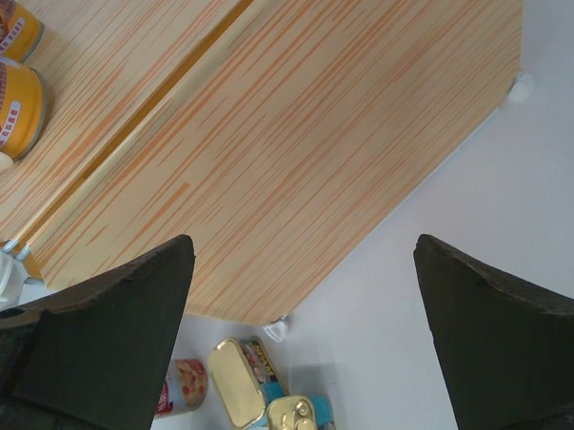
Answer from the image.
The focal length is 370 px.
required lateral move for the gold tin at (24, 99) = left
end effector to the gold tin at (24, 99) axial (metres) = 0.106
